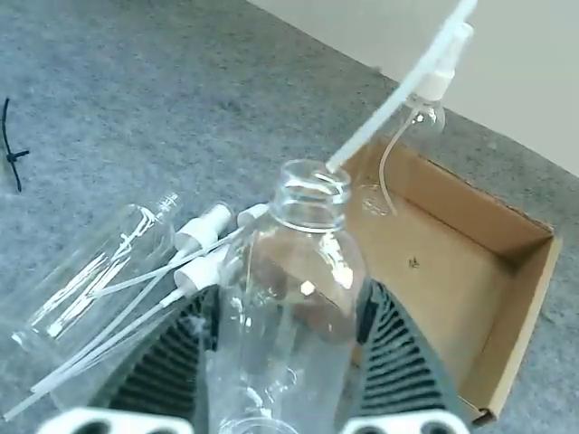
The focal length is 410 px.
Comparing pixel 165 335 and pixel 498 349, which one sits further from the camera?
pixel 498 349

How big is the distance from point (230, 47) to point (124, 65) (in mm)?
120

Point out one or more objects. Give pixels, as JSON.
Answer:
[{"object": "bottle", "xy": [298, 270]}]

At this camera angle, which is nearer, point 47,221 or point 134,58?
point 47,221

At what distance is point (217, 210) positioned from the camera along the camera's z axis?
0.886 feet

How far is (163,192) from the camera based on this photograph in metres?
0.29

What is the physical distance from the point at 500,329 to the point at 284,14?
1.499ft

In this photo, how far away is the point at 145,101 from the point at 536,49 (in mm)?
366

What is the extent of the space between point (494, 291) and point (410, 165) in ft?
0.35

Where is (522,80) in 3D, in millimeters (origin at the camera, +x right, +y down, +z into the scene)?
(221, -137, 406)

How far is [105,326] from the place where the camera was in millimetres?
218

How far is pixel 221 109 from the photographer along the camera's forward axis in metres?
0.37

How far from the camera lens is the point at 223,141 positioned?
0.34 meters

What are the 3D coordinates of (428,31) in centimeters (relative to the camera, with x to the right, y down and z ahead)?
(13.7, -19.9, 43.8)

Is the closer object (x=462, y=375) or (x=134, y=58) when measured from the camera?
(x=462, y=375)

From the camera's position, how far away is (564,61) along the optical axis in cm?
37.9

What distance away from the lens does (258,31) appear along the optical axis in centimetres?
50.0

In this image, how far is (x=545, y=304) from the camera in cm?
28.8
